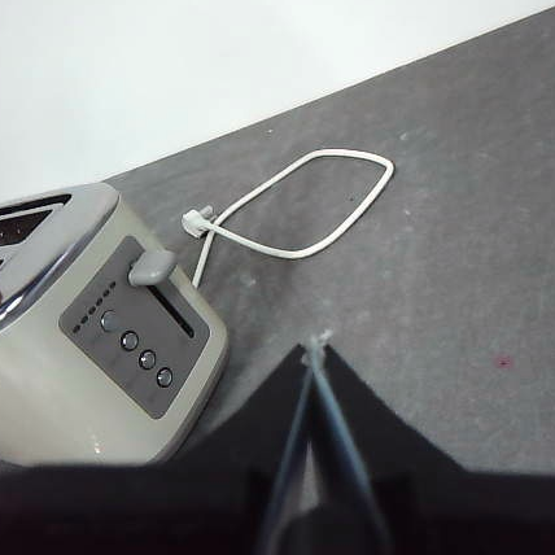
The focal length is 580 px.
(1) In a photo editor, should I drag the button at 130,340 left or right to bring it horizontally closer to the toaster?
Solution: left
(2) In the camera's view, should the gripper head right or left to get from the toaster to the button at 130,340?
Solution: right
